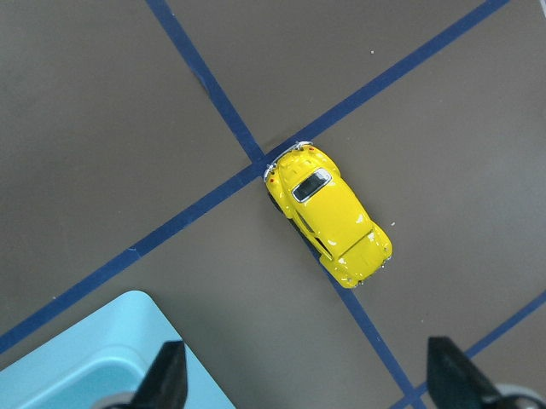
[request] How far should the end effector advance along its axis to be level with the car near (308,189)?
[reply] 9.1 cm.
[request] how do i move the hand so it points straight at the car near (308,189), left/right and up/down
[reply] 0.9 cm right, 5.7 cm up.
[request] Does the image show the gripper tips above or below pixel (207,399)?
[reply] Above.
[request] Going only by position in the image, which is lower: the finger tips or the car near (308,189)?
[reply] The finger tips.
